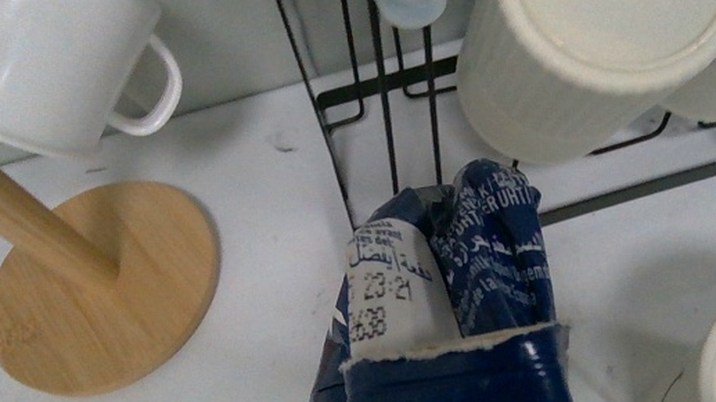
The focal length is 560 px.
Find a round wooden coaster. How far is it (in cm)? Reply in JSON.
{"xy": [69, 338], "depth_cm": 28.2}
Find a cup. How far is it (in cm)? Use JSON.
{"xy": [49, 36], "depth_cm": 18.4}
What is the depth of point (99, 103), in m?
0.210
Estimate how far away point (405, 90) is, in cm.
34.5
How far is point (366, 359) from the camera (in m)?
0.057
